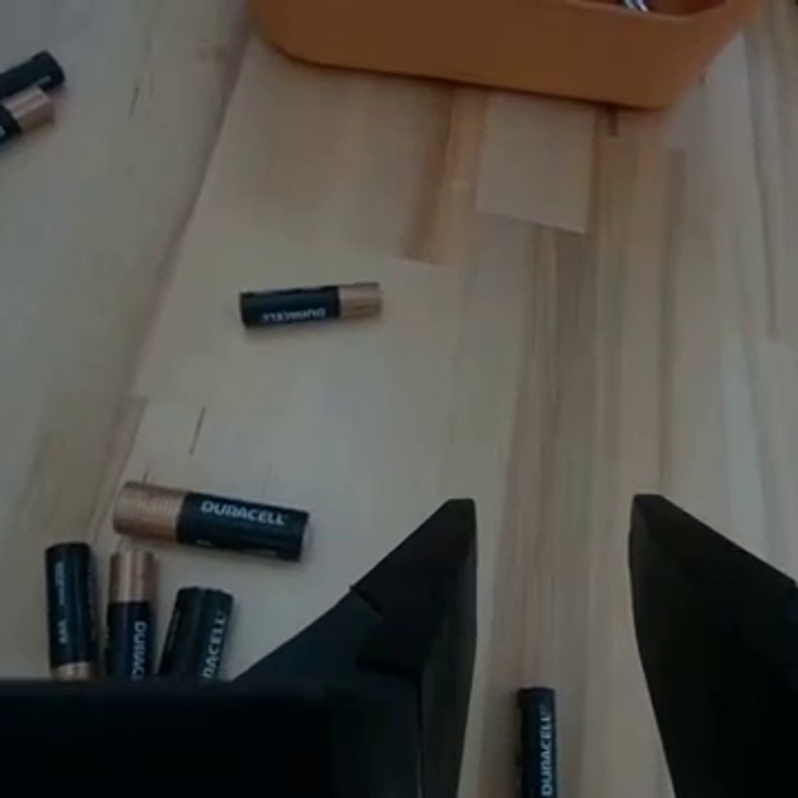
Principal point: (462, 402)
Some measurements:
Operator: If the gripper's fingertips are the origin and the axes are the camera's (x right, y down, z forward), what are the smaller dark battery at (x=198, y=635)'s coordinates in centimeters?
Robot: (-7.6, 3.8, 6.6)
